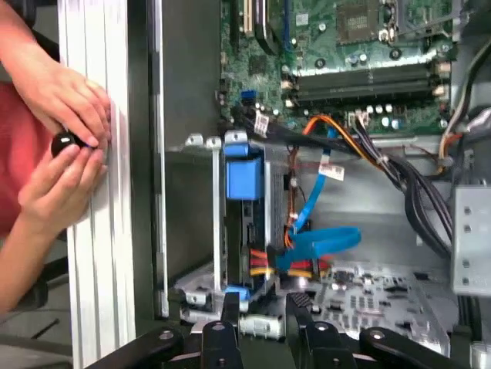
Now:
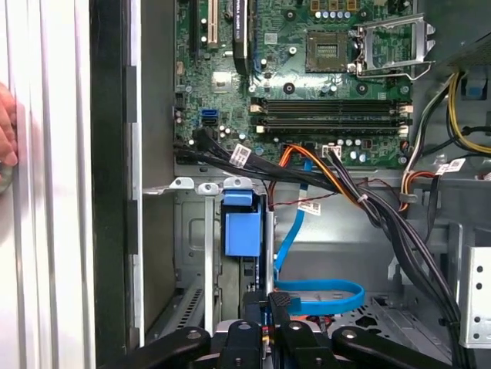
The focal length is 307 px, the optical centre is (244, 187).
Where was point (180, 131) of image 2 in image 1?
[224, 112]
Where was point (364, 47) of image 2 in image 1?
[396, 11]
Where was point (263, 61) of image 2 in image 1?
[294, 41]
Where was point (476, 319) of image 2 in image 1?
[465, 264]
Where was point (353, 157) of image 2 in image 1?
[385, 124]
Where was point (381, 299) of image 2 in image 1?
[423, 274]
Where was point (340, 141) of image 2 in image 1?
[369, 109]
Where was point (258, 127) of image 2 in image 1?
[287, 101]
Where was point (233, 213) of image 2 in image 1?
[232, 162]
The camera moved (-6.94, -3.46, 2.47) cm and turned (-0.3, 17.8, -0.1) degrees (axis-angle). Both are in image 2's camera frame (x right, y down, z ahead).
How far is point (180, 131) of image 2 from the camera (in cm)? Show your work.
In image 1: (224, 112)
Lens distortion: small
Without the rotation = (224, 112) rotated by (0.3, -17.8, 0.1) degrees = (123, 105)
Shift in x = 123 - 180 = -57 px
Pixels from centre = 123 - 244 = -121 px
Depth = (focal length * move right - pixels from centre * move ahead) / shift = (307 * (-6.94) - (-121) * 2.47) / (-57) = (-2130.58 - (-298.87)) / (-57) = -1831.71 / (-57) = 32.1 cm
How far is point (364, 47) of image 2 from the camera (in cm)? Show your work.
In image 1: (396, 11)
Lens distortion: small
Without the rotation = (396, 11) rotated by (0.3, -17.8, 0.1) degrees = (291, 26)
Shift in x = 291 - 364 = -73 px
Pixels from centre = 291 - 244 = 47 px
Depth = (focal length * move right - pixels from centre * move ahead) / shift = (307 * (-6.94) - 47 * 2.47) / (-73) = (-2130.58 - 116.09) / (-73) = -2246.67 / (-73) = 30.8 cm
